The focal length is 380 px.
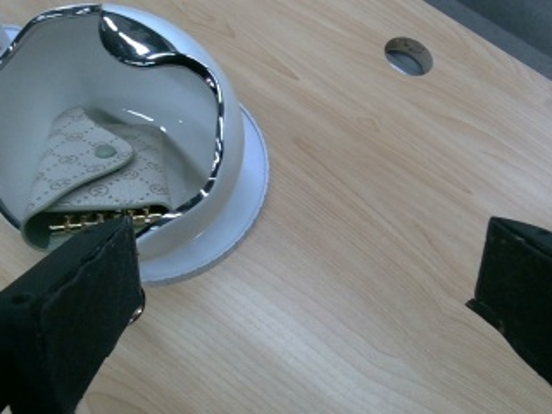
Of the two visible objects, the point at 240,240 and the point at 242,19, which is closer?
the point at 240,240

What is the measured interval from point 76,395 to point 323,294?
0.674ft

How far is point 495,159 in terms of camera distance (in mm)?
329

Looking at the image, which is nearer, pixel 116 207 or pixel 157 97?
pixel 116 207

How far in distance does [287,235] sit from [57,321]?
0.21m

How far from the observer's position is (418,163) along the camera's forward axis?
0.31 metres

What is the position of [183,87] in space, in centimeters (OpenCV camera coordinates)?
(-5.4, -7.0, 21.8)

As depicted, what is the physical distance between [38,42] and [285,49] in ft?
0.68

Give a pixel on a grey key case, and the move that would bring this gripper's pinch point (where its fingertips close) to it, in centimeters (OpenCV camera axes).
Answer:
(95, 183), offset (-9.4, -1.7, 6.5)

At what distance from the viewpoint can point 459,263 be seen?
0.929 ft

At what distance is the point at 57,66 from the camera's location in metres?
0.22

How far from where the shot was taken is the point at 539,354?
0.07m

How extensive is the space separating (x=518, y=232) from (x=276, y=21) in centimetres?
33.4

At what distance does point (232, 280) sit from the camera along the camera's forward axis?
252 mm

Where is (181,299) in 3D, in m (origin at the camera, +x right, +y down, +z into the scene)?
(-0.061, 0.060, 0.243)

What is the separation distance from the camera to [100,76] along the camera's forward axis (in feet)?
0.76

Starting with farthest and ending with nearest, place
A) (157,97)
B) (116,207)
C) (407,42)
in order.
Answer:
(407,42)
(157,97)
(116,207)

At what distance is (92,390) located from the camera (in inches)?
8.45
